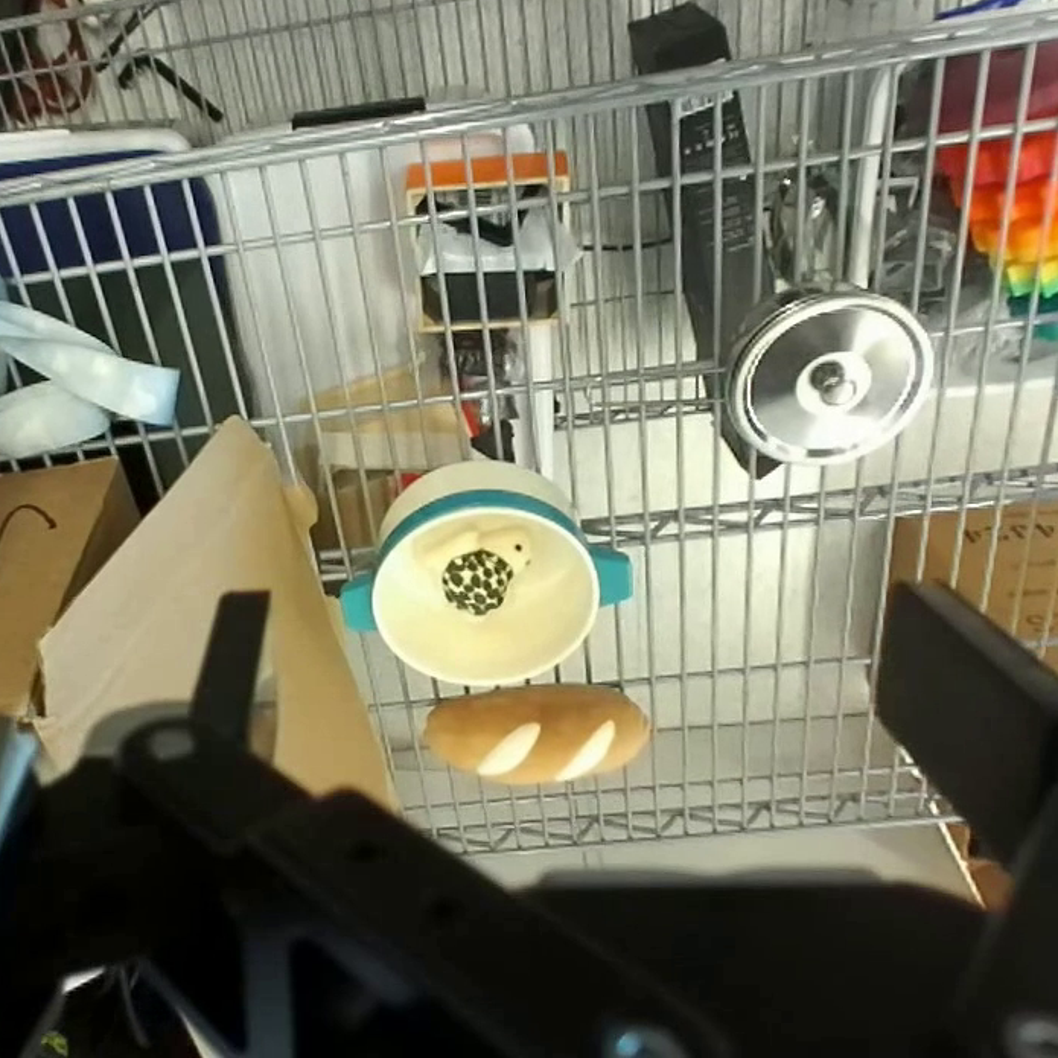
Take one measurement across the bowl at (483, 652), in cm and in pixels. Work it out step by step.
Physical span ≈ 14.0 cm
Edges: (427, 675), (555, 486)
Apparent span = √((555 - 427)² + (675 - 486)²) = 228 px
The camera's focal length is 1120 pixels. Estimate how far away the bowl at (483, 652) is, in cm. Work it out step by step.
Depth = focal length × physical span / apparent span = 1120 × 14.0 / 228 = 68.8 cm
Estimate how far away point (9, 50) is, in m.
1.139
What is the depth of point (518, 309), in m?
0.952
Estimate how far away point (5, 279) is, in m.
0.590
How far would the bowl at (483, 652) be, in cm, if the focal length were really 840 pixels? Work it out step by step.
Depth = focal length × physical span / apparent span = 840 × 14.0 / 228 = 51.6 cm
